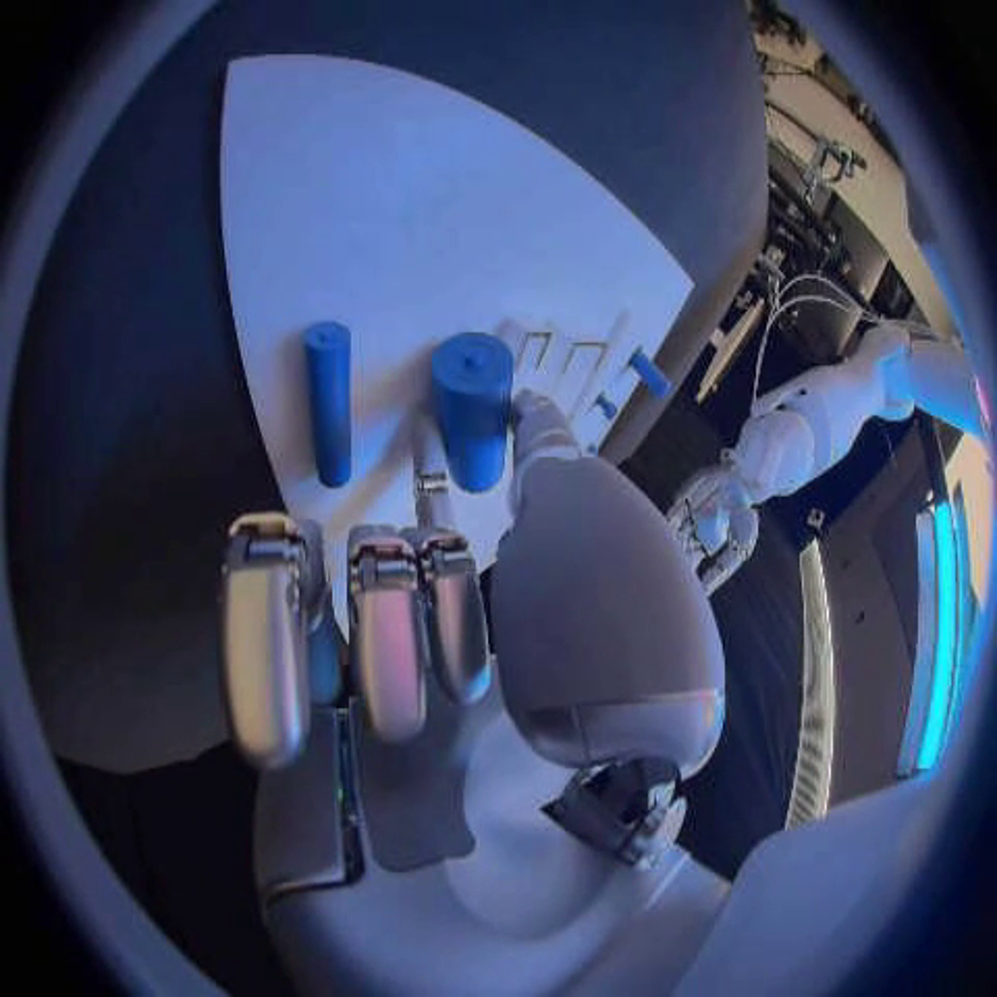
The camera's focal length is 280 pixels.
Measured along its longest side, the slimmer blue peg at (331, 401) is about 48 millimeters.
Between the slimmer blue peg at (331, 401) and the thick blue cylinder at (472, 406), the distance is 50 millimeters.
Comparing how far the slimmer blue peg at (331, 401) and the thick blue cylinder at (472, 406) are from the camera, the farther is the thick blue cylinder.
